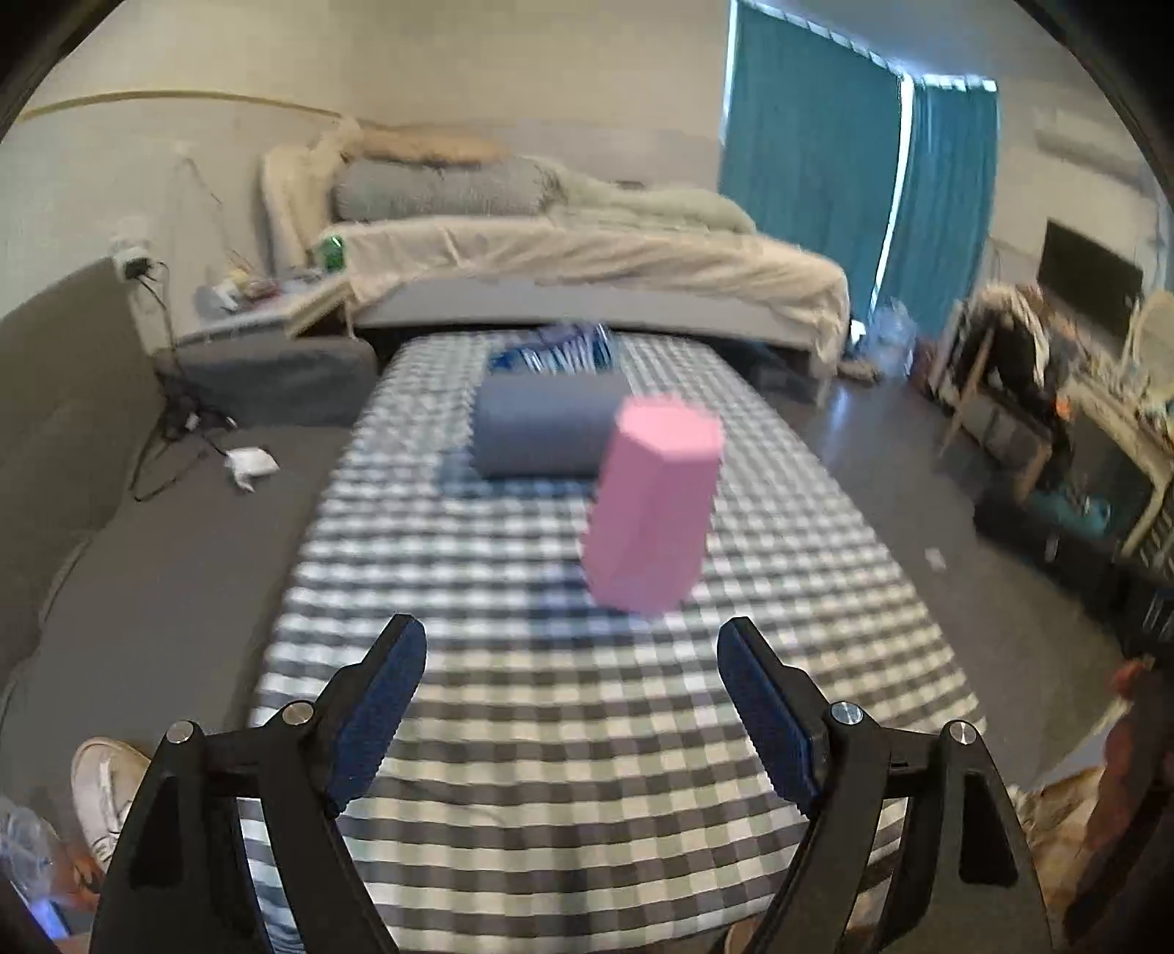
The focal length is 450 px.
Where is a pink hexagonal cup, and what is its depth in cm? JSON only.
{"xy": [658, 481], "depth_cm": 18.4}
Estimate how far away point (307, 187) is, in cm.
111.4
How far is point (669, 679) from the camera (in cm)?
19.9
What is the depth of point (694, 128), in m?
2.09
